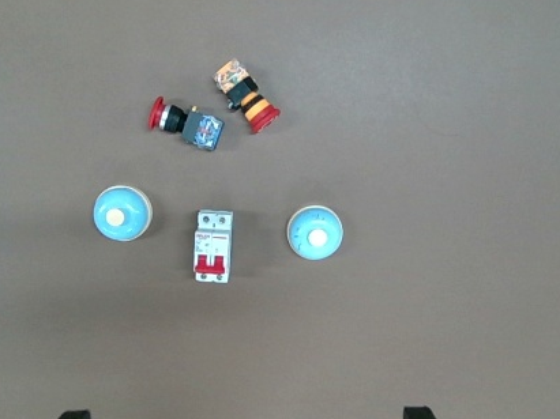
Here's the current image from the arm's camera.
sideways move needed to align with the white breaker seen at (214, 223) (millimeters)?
My estimate is 59 mm left.
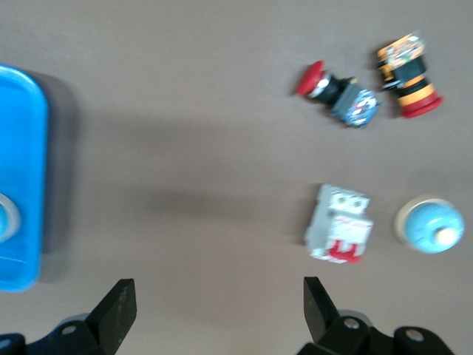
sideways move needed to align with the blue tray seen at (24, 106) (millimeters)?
My estimate is 226 mm left.
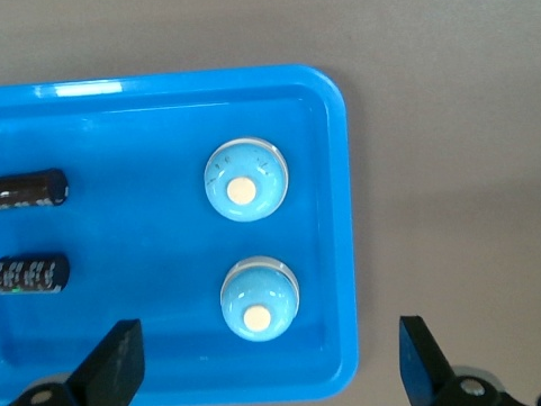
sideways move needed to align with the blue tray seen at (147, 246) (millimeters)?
My estimate is 112 mm left.
